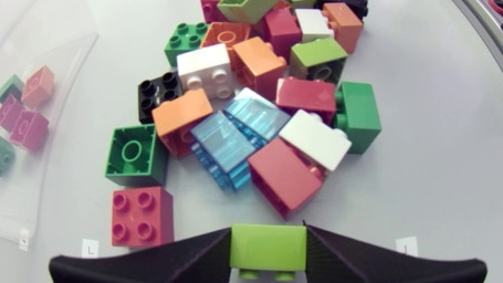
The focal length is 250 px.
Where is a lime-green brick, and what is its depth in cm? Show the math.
Pixel: (268, 251)
Endpoints: (267, 271), (269, 224)
Apparent size = √((269 − 267)² + (271 − 224)²) = 47 px
Physical size ≈ 2.0 cm
Depth = focal length × physical size / apparent size = 250 × 2.0 / 47 = 10.6 cm
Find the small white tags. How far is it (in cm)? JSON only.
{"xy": [90, 248], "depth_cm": 12.8}
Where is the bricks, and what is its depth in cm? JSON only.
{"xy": [254, 85], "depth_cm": 14.2}
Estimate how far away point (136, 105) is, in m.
0.17
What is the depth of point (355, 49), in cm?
18.6
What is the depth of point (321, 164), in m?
0.12
